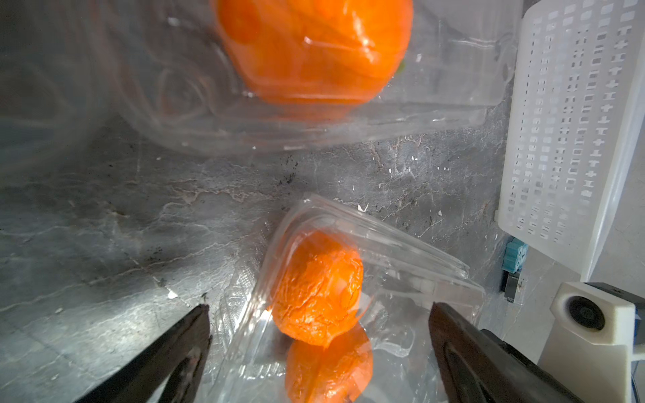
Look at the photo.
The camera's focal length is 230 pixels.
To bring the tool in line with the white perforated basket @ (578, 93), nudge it right.
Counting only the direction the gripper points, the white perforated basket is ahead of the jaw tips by 19 centimetres.
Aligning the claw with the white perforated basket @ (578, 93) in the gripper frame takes 27 centimetres right and 7 centimetres up.
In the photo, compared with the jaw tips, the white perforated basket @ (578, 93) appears higher.
